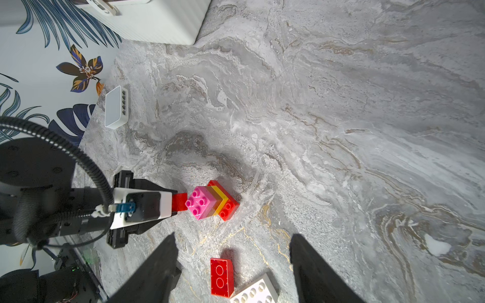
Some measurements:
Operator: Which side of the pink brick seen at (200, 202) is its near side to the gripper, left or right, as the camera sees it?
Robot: right
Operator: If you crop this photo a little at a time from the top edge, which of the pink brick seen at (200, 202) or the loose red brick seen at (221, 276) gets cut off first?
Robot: the pink brick
